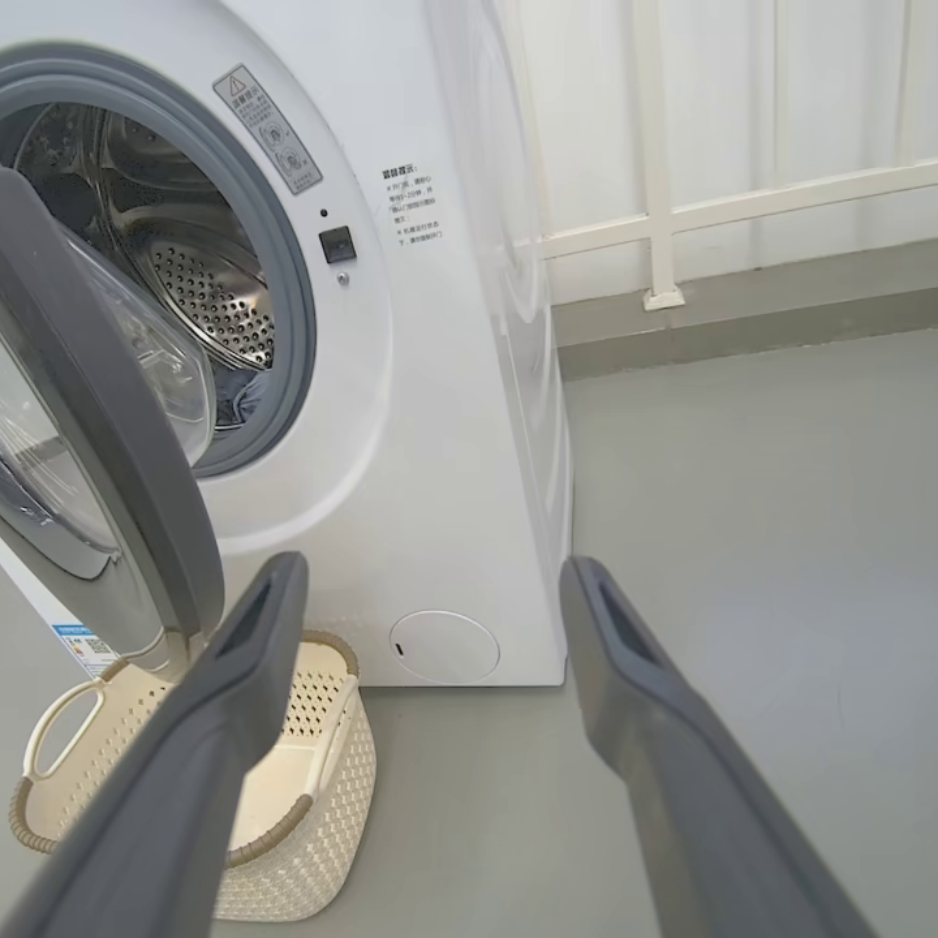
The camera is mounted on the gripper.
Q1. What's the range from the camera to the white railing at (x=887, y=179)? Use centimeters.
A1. That's 96.9 cm.

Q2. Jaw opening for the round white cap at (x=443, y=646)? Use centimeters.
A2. It measures about 9.6 cm.

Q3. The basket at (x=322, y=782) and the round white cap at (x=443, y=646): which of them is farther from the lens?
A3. That would be the round white cap.

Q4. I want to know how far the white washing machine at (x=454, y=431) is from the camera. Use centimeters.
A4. 46.6 cm from the camera.

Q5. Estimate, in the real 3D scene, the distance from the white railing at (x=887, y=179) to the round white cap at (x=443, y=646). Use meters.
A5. Somewhere around 1.000 m.

